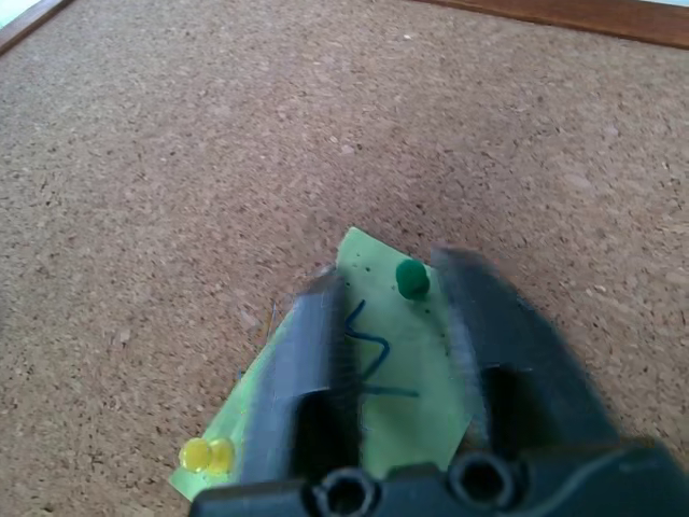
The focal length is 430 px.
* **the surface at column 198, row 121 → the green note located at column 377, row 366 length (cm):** 11.4
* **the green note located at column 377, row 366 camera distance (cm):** 10.1
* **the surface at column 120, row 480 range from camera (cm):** 9.9
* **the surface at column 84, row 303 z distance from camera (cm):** 12.6
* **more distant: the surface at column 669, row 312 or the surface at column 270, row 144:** surface at column 270, row 144
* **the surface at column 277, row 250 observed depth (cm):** 12.3
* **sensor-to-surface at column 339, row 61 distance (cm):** 16.2
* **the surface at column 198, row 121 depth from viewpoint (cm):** 15.8
